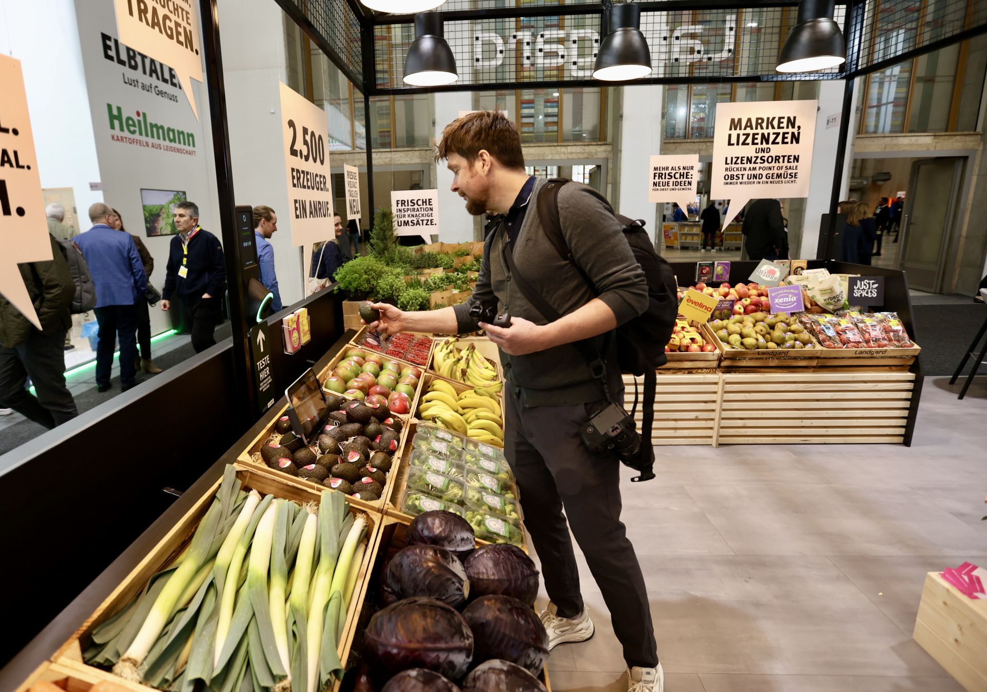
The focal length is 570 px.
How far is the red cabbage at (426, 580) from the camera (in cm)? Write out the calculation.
Edges: (383, 576), (467, 576)
True size ≈ 20.5 cm
Size in the image = 467 - 383 = 84 px
Depth = focal length × true size / size in the image = 570 × 20.5 / 84 = 139.1 cm
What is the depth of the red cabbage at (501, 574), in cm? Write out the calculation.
Edges: (466, 574), (538, 574)
True size ≈ 19.4 cm
Size in the image = 538 - 466 = 72 px
Depth = focal length × true size / size in the image = 570 × 19.4 / 72 = 153.6 cm
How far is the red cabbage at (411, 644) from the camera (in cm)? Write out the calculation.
Edges: (362, 639), (473, 639)
True size ≈ 22.9 cm
Size in the image = 473 - 362 = 111 px
Depth = focal length × true size / size in the image = 570 × 22.9 / 111 = 117.6 cm
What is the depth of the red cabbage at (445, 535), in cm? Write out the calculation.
Edges: (409, 525), (475, 546)
True size ≈ 19.5 cm
Size in the image = √((475 - 409)² + (546 - 525)²) = 69 px
Depth = focal length × true size / size in the image = 570 × 19.5 / 69 = 161.1 cm
